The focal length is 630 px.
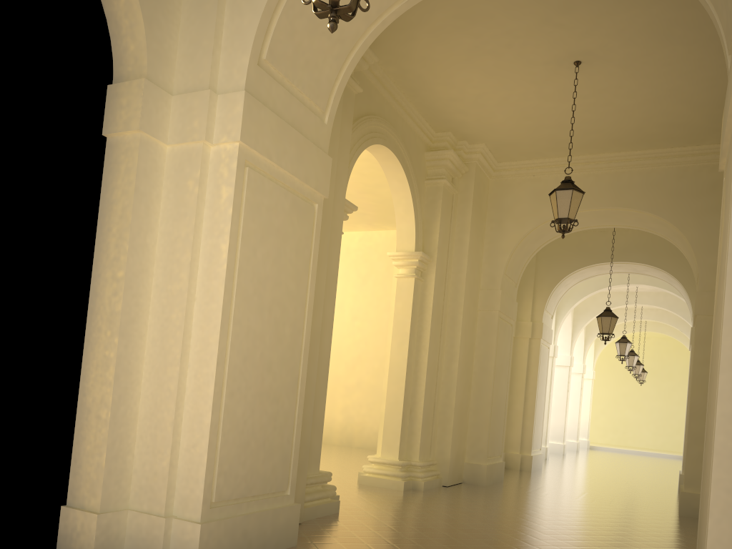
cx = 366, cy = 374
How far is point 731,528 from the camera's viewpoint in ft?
11.3

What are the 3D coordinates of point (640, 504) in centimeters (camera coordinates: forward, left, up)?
(1207, -530, -251)

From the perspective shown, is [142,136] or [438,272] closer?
[142,136]

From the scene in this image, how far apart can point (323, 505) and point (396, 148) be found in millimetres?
6020

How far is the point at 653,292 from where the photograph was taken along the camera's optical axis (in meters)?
24.0

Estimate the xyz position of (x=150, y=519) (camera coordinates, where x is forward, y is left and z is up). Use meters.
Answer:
(5.16, 1.78, -1.19)

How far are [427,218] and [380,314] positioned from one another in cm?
739

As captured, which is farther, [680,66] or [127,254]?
[680,66]

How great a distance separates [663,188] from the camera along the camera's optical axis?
38.0ft

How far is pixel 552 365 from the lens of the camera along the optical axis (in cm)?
2176

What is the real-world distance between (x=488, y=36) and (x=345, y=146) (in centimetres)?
249

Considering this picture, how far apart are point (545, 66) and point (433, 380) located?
18.2 feet

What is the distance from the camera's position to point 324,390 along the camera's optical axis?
27.0 feet

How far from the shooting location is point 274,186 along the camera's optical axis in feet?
18.7

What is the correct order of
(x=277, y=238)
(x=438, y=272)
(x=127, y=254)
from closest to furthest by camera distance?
1. (x=127, y=254)
2. (x=277, y=238)
3. (x=438, y=272)

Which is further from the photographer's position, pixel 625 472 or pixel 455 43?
pixel 625 472

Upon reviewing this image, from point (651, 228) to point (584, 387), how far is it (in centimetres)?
2063

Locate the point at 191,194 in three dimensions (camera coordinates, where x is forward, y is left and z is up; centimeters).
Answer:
(527, 146, 151)

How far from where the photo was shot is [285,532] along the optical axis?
615cm

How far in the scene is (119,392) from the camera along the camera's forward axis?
5.15 m

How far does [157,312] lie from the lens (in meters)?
5.34

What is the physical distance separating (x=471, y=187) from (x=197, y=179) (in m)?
8.03

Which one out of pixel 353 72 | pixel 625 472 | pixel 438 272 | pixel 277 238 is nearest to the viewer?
pixel 277 238
